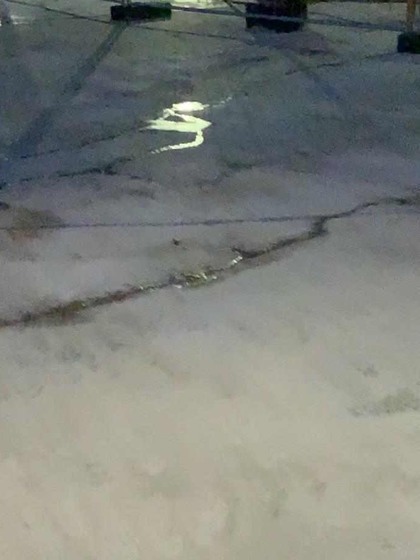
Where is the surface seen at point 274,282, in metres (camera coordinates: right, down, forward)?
(0.25, 0.01, 3.86)

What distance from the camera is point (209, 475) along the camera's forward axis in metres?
2.60

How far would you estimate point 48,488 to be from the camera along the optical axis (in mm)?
2550

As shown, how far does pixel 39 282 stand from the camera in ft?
12.7

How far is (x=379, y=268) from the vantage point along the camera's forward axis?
396 centimetres

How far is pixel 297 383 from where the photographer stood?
10.0ft

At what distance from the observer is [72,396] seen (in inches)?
119

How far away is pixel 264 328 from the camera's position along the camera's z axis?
3.46 meters

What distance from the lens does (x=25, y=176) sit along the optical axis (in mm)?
5069

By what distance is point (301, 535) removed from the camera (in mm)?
2328
